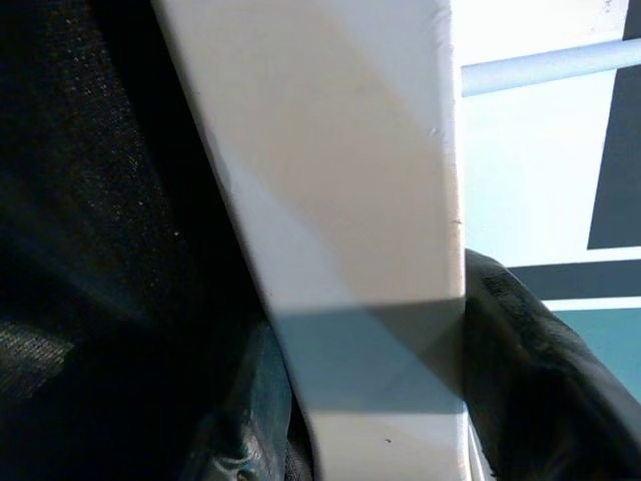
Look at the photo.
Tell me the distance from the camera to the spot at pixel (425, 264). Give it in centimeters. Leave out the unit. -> 6.8
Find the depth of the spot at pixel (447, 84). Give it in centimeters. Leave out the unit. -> 5.9
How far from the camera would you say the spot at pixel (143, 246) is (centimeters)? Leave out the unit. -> 7.5
